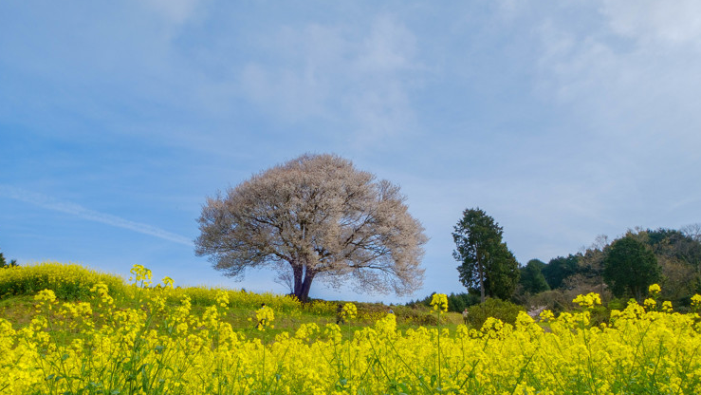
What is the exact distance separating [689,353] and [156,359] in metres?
6.28

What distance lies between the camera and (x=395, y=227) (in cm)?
2816

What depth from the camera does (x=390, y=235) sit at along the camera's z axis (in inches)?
1102

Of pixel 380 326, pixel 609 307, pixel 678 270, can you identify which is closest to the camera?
pixel 380 326

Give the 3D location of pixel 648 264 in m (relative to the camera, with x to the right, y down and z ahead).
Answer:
(17.39, 4.04, 28.56)

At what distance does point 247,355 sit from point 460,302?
106 ft

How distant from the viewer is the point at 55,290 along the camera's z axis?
49.6ft

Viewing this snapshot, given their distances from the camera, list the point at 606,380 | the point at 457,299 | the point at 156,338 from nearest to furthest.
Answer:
the point at 156,338
the point at 606,380
the point at 457,299

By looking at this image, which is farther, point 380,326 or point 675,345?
point 675,345

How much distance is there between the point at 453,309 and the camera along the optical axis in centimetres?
3478

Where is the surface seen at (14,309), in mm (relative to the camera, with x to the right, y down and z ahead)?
(-10386, 3440, 12880)

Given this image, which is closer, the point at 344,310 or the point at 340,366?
the point at 340,366

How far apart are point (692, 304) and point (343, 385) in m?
7.73

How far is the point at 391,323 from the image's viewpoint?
4.88m

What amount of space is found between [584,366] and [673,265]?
92.7 ft

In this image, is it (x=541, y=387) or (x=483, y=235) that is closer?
(x=541, y=387)

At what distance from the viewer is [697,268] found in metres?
26.4

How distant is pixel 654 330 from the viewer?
21.3 ft

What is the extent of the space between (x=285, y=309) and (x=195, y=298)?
4674mm

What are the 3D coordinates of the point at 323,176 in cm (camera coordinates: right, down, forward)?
(-167, -122, 2715)

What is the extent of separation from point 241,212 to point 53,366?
23154 mm

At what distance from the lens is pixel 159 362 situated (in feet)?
10.4

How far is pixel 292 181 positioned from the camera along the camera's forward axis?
26.3 m
